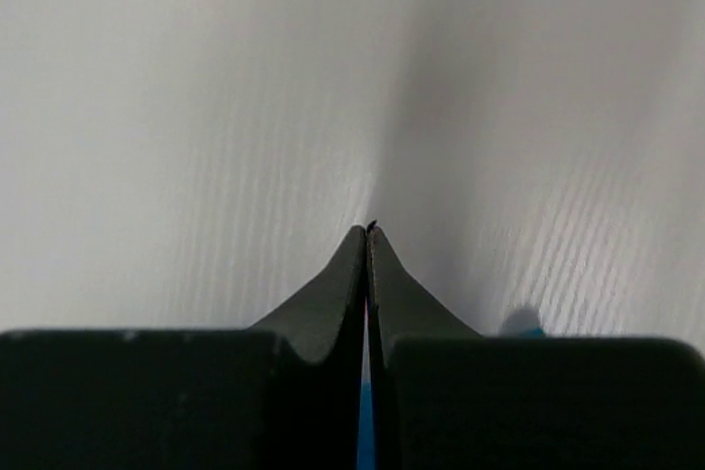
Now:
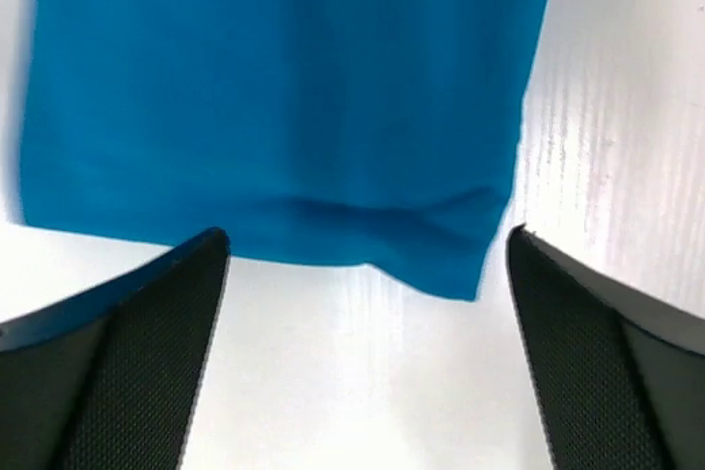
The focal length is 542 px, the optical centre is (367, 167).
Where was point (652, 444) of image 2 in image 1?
on the gripper
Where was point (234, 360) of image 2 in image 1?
out of view
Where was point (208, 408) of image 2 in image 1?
out of view
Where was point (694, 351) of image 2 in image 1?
on the gripper
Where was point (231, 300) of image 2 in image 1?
out of view
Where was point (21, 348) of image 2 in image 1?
on the gripper
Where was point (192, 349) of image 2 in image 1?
on the gripper
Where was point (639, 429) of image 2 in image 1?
on the gripper
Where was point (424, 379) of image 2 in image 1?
out of view
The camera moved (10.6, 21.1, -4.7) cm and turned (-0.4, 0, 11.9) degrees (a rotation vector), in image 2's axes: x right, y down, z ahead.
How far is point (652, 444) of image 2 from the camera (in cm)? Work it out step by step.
In image 1: it moves with the camera, so can't triangulate
Depth ≈ 7.7 cm
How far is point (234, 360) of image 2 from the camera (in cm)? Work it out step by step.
In image 1: out of view, so can't triangulate
Depth ≈ 26.9 cm
